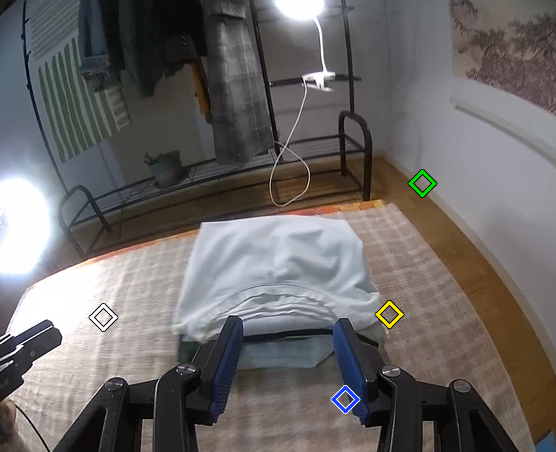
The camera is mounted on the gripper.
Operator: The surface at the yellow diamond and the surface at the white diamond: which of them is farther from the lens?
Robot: surface at the white diamond
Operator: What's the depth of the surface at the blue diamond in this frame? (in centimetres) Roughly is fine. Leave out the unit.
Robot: 22
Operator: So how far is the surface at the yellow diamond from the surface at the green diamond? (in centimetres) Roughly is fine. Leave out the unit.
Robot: 105
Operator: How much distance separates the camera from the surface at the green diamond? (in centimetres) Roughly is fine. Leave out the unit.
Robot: 111
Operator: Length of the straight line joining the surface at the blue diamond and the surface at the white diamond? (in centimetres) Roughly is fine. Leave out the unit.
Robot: 42
